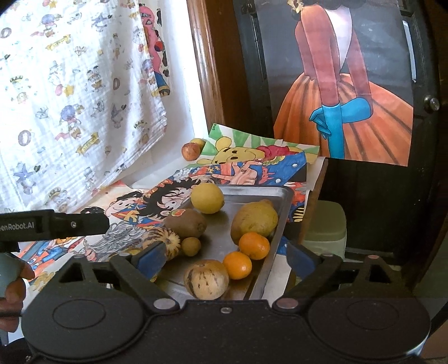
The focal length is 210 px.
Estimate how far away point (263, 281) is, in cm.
21.0
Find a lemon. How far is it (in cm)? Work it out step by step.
Position in the image: (207, 198)
Opposite edges: (190, 198), (224, 198)
Apparent span = 224 - 190 = 34 px
Physical span ≈ 6.1 cm
Depth = focal length × physical span / apparent span = 210 × 6.1 / 34 = 37.7 cm
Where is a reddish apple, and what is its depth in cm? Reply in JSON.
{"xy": [191, 151], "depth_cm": 67.6}
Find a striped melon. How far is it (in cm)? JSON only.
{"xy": [171, 241], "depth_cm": 27.0}
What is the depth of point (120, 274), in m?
0.07
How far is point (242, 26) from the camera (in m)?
0.68
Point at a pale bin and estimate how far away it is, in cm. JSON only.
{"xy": [327, 224], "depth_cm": 68.9}
